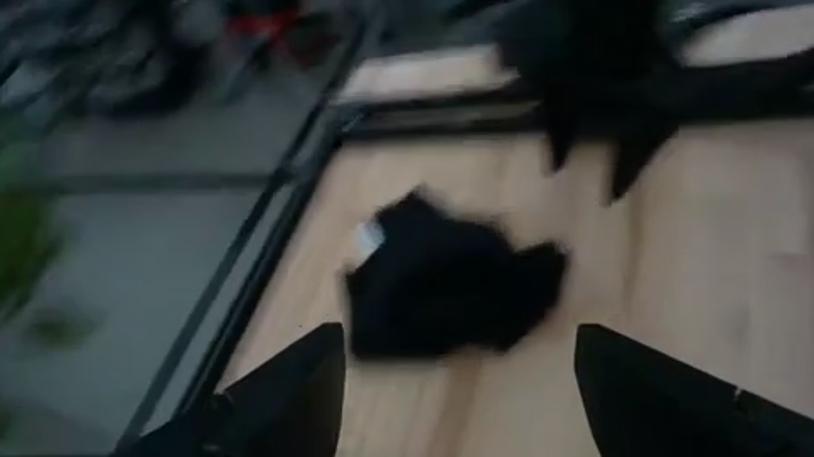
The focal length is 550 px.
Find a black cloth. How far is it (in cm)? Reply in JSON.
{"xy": [449, 292], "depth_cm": 47.3}
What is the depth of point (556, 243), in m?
0.533
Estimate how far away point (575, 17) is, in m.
0.311
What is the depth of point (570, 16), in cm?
30.8
